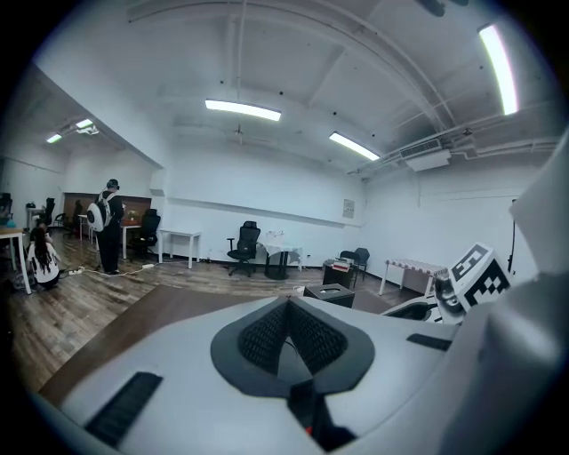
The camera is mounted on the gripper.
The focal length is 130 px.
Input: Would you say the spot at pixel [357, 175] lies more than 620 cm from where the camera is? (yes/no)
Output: No.
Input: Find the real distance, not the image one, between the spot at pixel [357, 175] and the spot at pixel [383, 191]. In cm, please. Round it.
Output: The real-world distance between the spot at pixel [357, 175] and the spot at pixel [383, 191] is approximately 103 cm.
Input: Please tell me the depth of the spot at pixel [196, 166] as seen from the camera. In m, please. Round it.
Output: The estimated depth of the spot at pixel [196, 166] from the camera is 2.86 m.
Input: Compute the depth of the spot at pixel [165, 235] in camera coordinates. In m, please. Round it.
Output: Relative to the camera, the spot at pixel [165, 235] sits at a depth of 2.78 m.
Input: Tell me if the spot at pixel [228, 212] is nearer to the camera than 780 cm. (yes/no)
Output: Yes.
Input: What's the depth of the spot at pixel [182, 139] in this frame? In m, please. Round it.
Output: In camera coordinates, the spot at pixel [182, 139] has a depth of 2.66 m.
